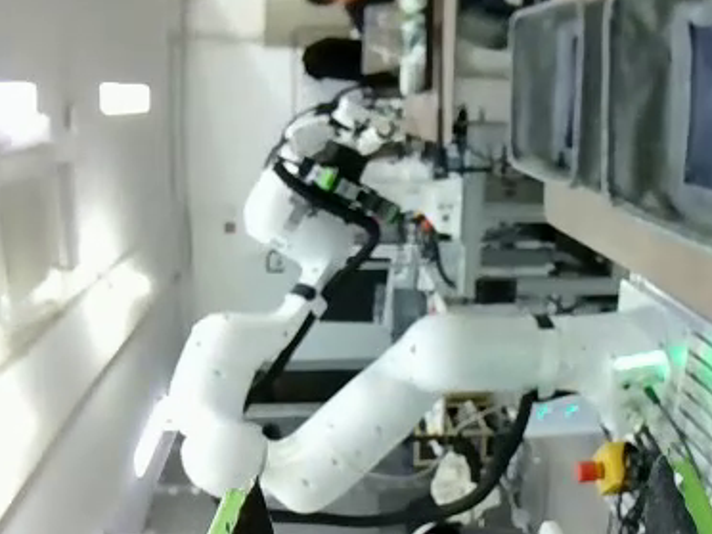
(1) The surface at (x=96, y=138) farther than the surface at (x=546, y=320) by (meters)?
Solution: 3.01 m
